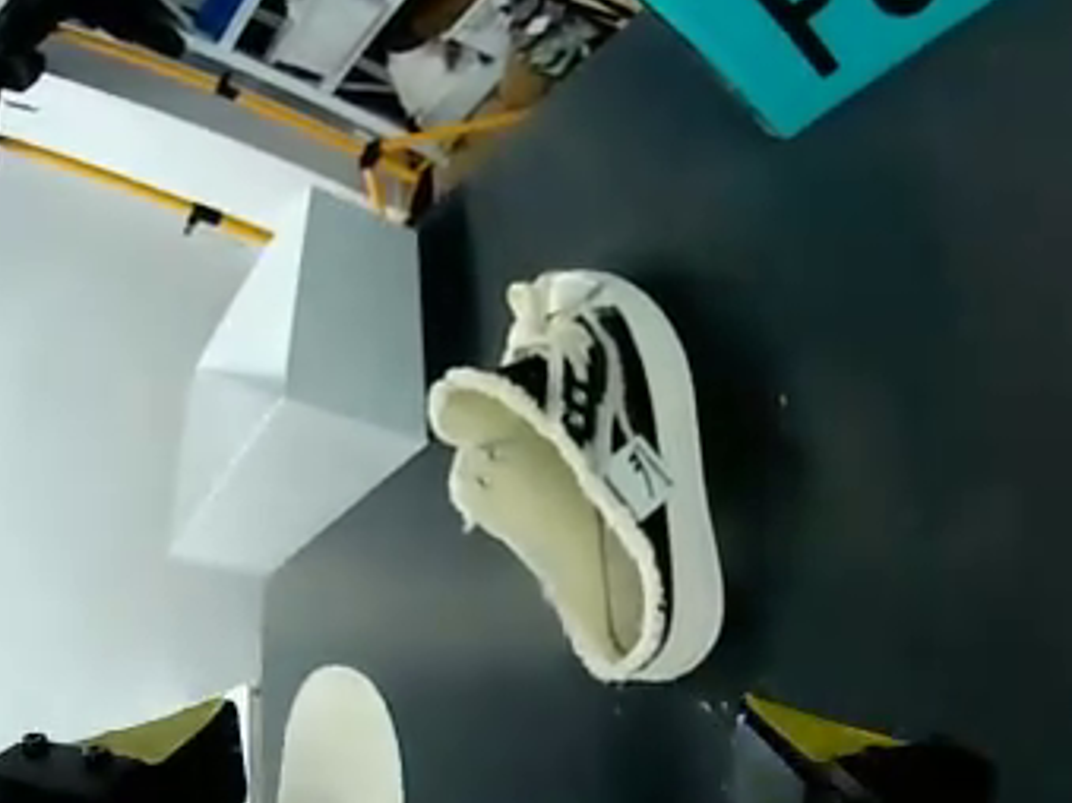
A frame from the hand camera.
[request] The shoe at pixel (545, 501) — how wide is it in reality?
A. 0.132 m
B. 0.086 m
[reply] A
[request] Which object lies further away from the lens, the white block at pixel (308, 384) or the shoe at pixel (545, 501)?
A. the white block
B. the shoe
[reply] A
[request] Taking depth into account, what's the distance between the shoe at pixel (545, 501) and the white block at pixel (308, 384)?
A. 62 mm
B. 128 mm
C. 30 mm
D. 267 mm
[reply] D
